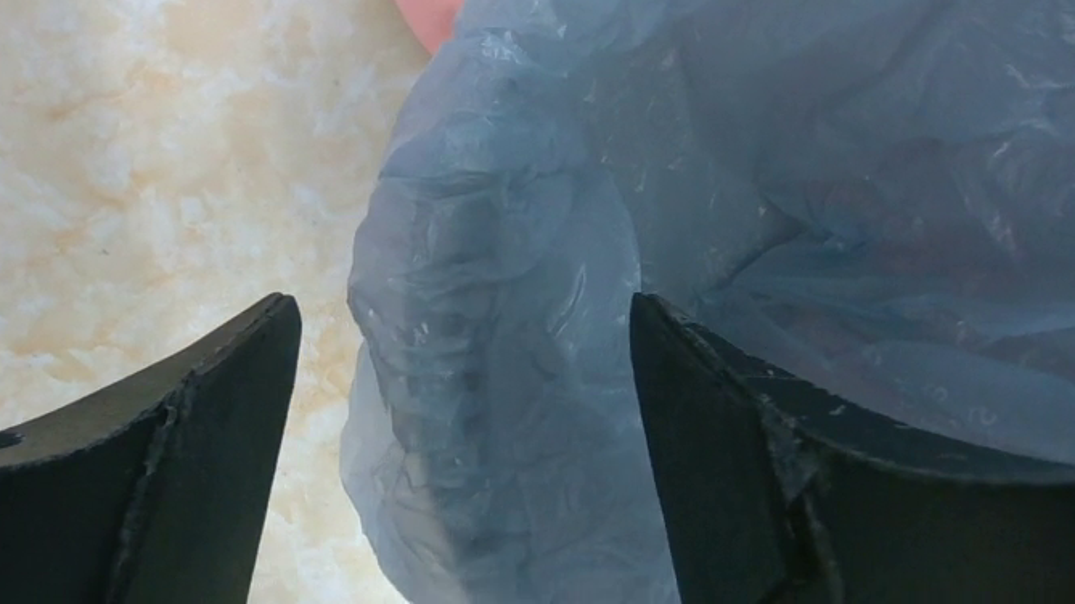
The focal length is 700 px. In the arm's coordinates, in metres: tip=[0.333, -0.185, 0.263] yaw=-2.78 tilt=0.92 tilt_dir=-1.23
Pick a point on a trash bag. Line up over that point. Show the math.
Trash bag: at (756, 114)
Spot straight below the gripper: (462, 308)
Gap right in the image ~ 0.135 m
Gap up in the image ~ 0.075 m
Image right, in the arm's axes = (cos(yaw), sin(yaw)) = (cos(-2.78), sin(-2.78)) = (-0.935, -0.354)
Image up, in the arm's axes = (-sin(yaw), cos(yaw)) = (0.354, -0.935)
Move = gap right * image right + gap up * image up = 0.135 * (-0.935, -0.354) + 0.075 * (0.354, -0.935) = (-0.100, -0.118) m
Goal = tip + move = (0.333, -0.185) + (-0.100, -0.118) = (0.233, -0.303) m
Length of the move = sqrt((-0.100)**2 + (-0.118)**2) = 0.155 m
Already lined up (within 0.02 m)? 0.155 >= 0.02, so no
